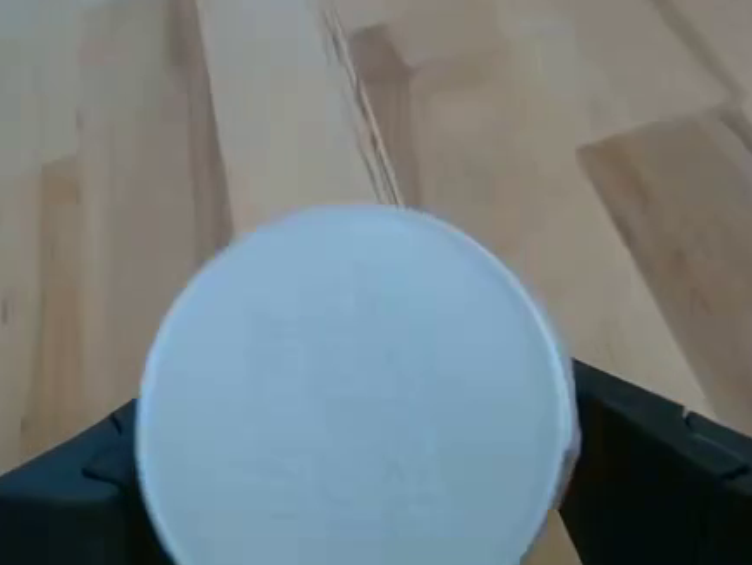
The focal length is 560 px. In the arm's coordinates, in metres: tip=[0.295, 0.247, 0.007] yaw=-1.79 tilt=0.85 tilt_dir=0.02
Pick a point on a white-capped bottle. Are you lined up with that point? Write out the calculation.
White-capped bottle: pixel (352, 389)
Spot straight below the gripper: (391, 363)
Error right in the image ≈ 0.004 m
Error up in the image ≈ -0.017 m
Image right, in the arm's axes = (cos(yaw), sin(yaw)) = (cos(-1.79), sin(-1.79)) = (-0.217, -0.976)
Image up, in the arm's axes = (-sin(yaw), cos(yaw)) = (0.976, -0.217)
Move = error right · image right + error up · image up = 0.004 · (-0.217, -0.976) + (-0.017) · (0.976, -0.217) = (-0.017, 0.000) m
New position = tip + move = (0.295, 0.247) + (-0.017, 0.000) = (0.278, 0.247) m
Length of the move = √((-0.017)² + 0.000²) = 0.017 m
Lined up (within 0.02 m)? 0.017 < 0.02, so yes
